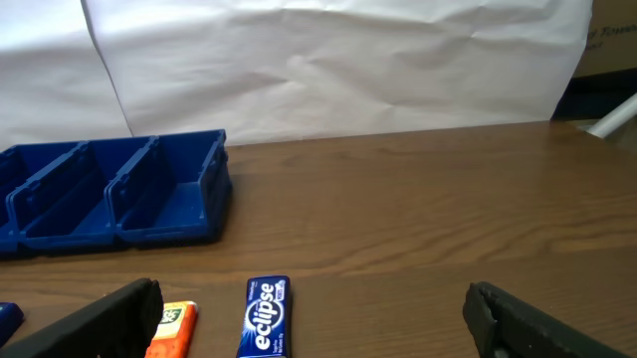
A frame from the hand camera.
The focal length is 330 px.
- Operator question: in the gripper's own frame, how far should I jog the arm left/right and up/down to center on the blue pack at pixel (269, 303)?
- 40 mm to the left; 137 mm down.
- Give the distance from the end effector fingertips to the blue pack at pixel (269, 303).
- 180 mm.
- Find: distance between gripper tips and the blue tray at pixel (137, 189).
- 357 mm.
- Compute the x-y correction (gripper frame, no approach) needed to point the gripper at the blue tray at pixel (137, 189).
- 217 mm to the left; 116 mm down.
